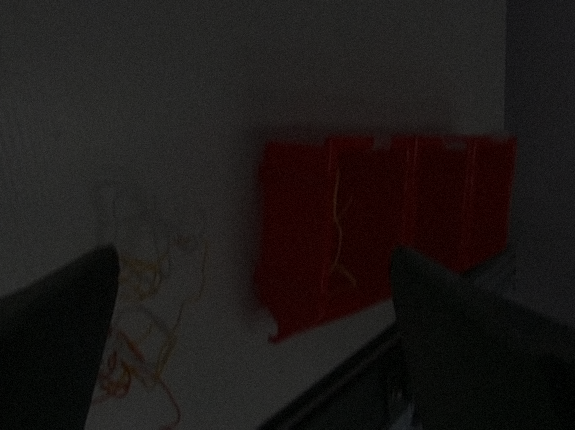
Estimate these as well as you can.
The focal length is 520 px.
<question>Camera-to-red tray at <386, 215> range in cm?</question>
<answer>48.4</answer>
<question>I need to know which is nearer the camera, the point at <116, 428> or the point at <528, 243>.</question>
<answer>point at <116, 428></answer>
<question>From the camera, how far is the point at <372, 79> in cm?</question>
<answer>53.8</answer>
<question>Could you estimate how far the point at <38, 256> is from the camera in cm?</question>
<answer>31.3</answer>
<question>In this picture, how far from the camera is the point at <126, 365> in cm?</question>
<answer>37.3</answer>
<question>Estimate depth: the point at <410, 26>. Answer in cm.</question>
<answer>57.3</answer>
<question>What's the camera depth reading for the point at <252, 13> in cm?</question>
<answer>40.7</answer>
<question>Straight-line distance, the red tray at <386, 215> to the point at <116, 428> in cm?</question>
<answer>28.9</answer>
